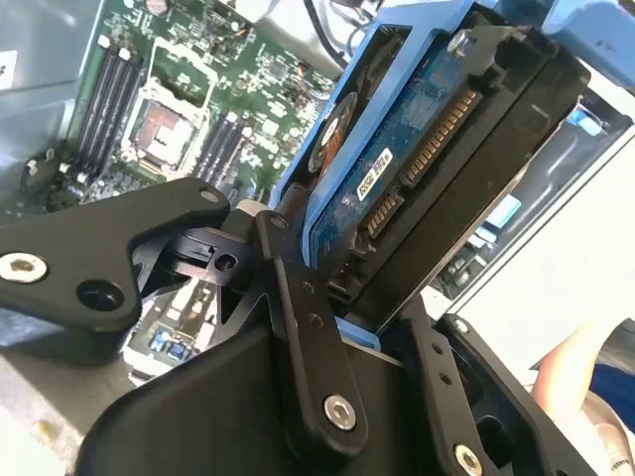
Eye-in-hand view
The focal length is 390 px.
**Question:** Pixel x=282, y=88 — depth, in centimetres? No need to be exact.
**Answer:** Roughly 41 centimetres

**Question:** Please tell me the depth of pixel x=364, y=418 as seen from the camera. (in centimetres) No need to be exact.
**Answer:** Roughly 7 centimetres

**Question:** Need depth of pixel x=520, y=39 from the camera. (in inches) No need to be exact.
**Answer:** Roughly 3 inches

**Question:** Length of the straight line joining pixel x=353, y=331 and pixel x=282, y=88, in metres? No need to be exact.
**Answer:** Roughly 0.35 metres

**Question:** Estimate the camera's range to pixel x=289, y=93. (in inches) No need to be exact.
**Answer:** Roughly 16 inches

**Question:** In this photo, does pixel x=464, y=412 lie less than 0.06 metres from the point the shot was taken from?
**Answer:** No

